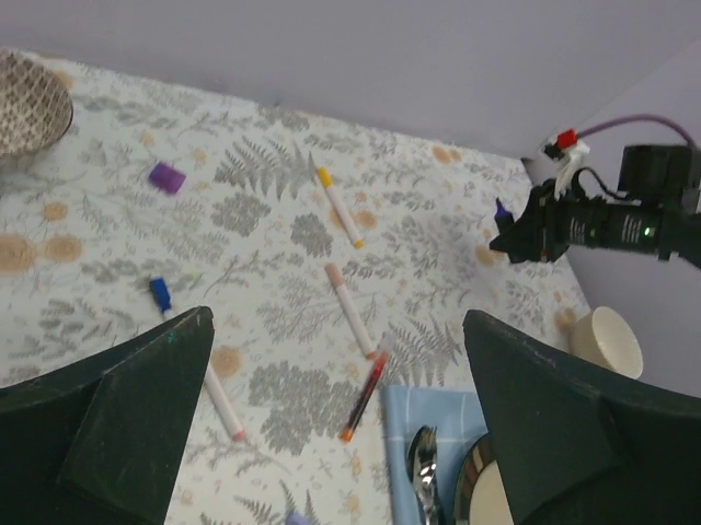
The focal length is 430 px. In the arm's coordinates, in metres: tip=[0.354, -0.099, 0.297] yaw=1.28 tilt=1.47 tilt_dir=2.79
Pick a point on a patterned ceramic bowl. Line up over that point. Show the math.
Patterned ceramic bowl: at (22, 109)
Where the gripper would land: (171, 445)
Error right in the picture ≈ -0.201 m
Error up in the picture ≈ 0.272 m
Picture right, in the arm's axes = (cos(yaw), sin(yaw)) = (cos(1.28), sin(1.28)) = (0.287, 0.958)
Picture up, in the arm's axes = (-sin(yaw), cos(yaw)) = (-0.958, 0.287)
Move = error right · picture right + error up · picture up = -0.201 · (0.287, 0.958) + 0.272 · (-0.958, 0.287) = (-0.318, -0.114) m
Goal = tip + move = (0.354, -0.099) + (-0.318, -0.114) = (0.036, -0.213) m
Distance to move = √((-0.318)² + (-0.114)²) = 0.338 m
Lined up to begin with (within 0.02 m)? 0.338 ≥ 0.02, so no
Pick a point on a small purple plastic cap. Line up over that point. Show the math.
Small purple plastic cap: at (167, 176)
Where the gripper would land: (171, 445)
Error right in the picture ≈ -0.065 m
Error up in the picture ≈ 0.258 m
Picture right, in the arm's axes = (cos(yaw), sin(yaw)) = (cos(1.28), sin(1.28)) = (0.287, 0.958)
Picture up, in the arm's axes = (-sin(yaw), cos(yaw)) = (-0.958, 0.287)
Move = error right · picture right + error up · picture up = -0.065 · (0.287, 0.958) + 0.258 · (-0.958, 0.287) = (-0.266, 0.012) m
Goal = tip + move = (0.354, -0.099) + (-0.266, 0.012) = (0.088, -0.087) m
Distance to move = √((-0.266)² + 0.012²) = 0.266 m
Lined up to begin with (within 0.02 m)? 0.266 ≥ 0.02, so no
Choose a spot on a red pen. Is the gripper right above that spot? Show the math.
Red pen: at (364, 397)
Where the gripper would land: (171, 445)
Error right in the picture ≈ 0.184 m
Error up in the picture ≈ 0.066 m
Picture right, in the arm's axes = (cos(yaw), sin(yaw)) = (cos(1.28), sin(1.28)) = (0.287, 0.958)
Picture up, in the arm's axes = (-sin(yaw), cos(yaw)) = (-0.958, 0.287)
Move = error right · picture right + error up · picture up = 0.184 · (0.287, 0.958) + 0.066 · (-0.958, 0.287) = (-0.010, 0.195) m
Goal = tip + move = (0.354, -0.099) + (-0.010, 0.195) = (0.344, 0.096) m
Distance to move = √((-0.010)² + 0.195²) = 0.195 m
Lined up (within 0.02 m)? 0.195 ≥ 0.02, so no
